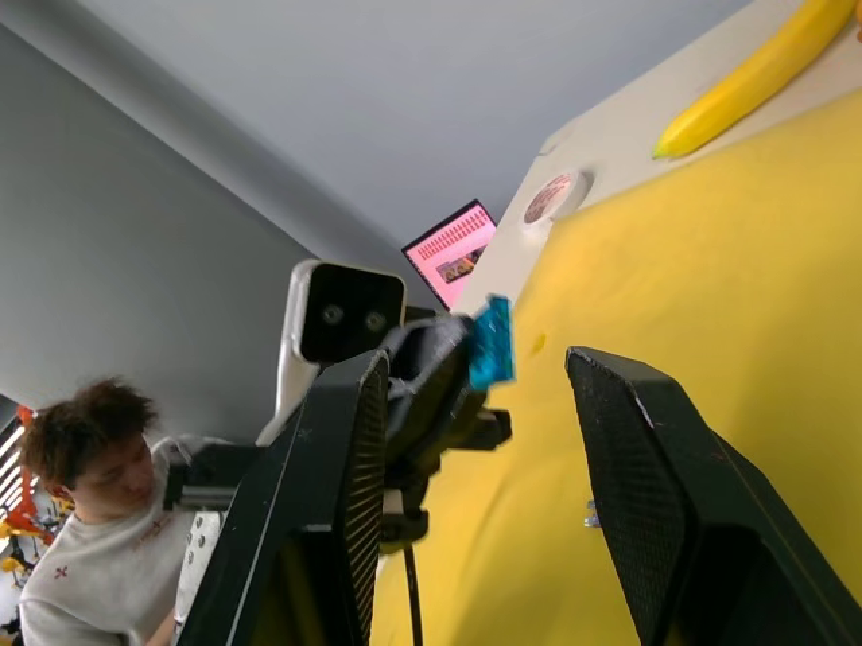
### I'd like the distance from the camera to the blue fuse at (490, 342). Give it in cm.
~12 centimeters.

